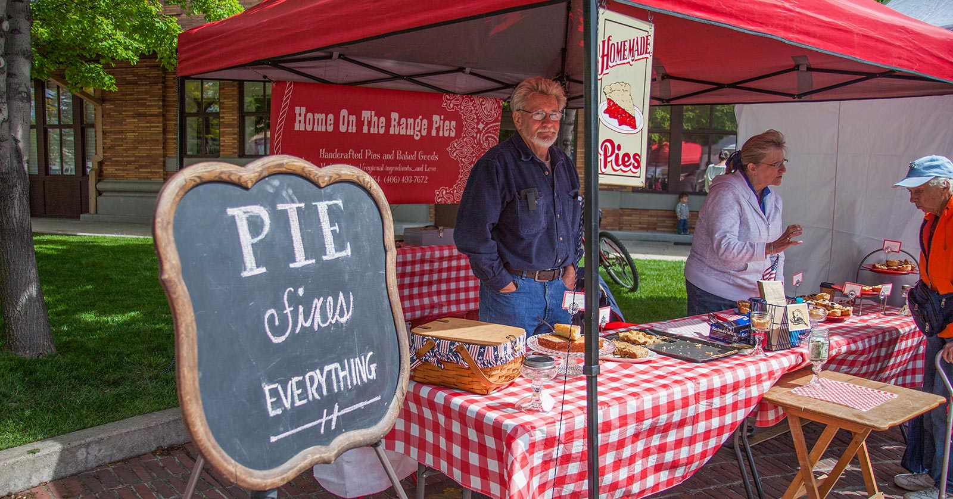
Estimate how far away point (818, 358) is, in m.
2.84
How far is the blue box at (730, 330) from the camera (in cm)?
313.7
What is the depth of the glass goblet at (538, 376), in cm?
228.3
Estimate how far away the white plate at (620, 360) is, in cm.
278.9
